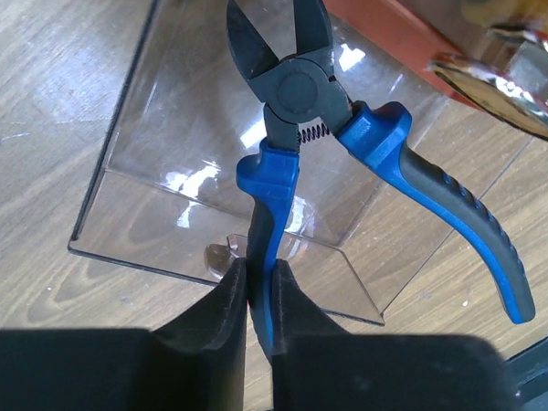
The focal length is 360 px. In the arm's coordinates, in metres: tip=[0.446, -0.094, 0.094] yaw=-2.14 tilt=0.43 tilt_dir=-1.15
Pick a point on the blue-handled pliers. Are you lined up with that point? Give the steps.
Blue-handled pliers: at (295, 89)
Spot straight below the gripper: (237, 194)
Gap right in the picture ~ 0.007 m
Gap up in the picture ~ 0.072 m
Picture right, in the arm's axes = (cos(yaw), sin(yaw)) = (cos(-2.14), sin(-2.14)) = (-0.539, -0.842)
Picture up, in the arm's axes = (-sin(yaw), cos(yaw)) = (0.842, -0.539)
Move = gap right * picture right + gap up * picture up = 0.007 * (-0.539, -0.842) + 0.072 * (0.842, -0.539) = (0.057, -0.045) m
Goal = tip + move = (0.446, -0.094) + (0.057, -0.045) = (0.503, -0.139) m
Distance to move = sqrt(0.057**2 + (-0.045)**2) = 0.073 m
Lined up (within 0.02 m)? 0.073 >= 0.02, so no
